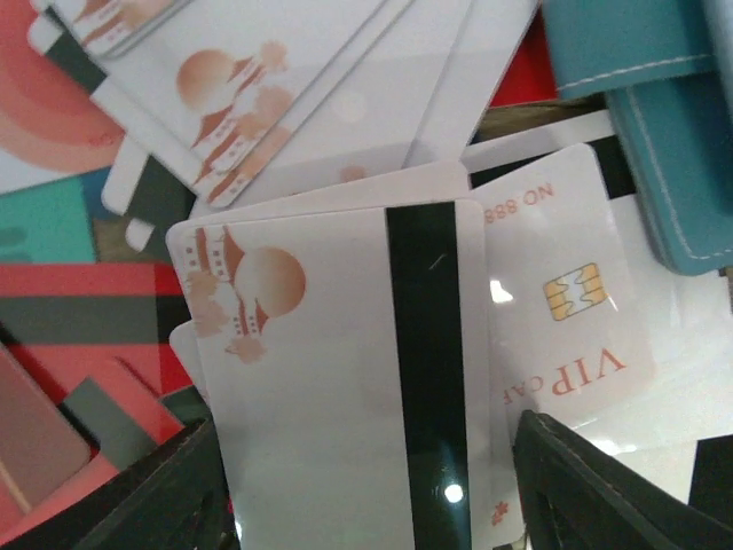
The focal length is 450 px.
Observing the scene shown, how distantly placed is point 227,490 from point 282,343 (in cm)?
3.9

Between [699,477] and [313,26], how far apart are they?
0.129m

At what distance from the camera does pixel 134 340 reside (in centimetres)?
9.5

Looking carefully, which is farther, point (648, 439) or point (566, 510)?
point (648, 439)

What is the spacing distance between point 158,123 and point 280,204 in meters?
0.034

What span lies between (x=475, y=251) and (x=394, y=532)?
0.194ft

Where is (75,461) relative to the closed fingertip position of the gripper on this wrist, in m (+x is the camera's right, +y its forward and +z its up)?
(-0.065, 0.002, -0.005)

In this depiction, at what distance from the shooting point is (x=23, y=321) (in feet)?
0.312

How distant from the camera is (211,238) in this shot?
0.077 m

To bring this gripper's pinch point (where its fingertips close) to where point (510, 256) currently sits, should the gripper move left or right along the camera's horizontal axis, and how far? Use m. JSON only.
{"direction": "right", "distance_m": 0.027}

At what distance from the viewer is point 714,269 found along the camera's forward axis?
3.37 inches

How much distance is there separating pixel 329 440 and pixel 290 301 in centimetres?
2.8

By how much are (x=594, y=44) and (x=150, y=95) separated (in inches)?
3.39

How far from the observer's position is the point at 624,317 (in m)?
0.090

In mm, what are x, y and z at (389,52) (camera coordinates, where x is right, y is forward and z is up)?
(4, 88, 45)

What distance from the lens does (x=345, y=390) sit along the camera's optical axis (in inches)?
3.26

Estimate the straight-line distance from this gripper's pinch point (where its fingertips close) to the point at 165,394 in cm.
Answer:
4.6

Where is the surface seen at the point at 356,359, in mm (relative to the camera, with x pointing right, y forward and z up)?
(-3, 82, -15)

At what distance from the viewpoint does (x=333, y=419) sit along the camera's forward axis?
3.32 inches

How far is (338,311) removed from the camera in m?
0.079

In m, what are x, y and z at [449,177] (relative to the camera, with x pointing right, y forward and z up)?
(0.014, 0.079, 0.018)

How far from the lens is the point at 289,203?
7.9cm
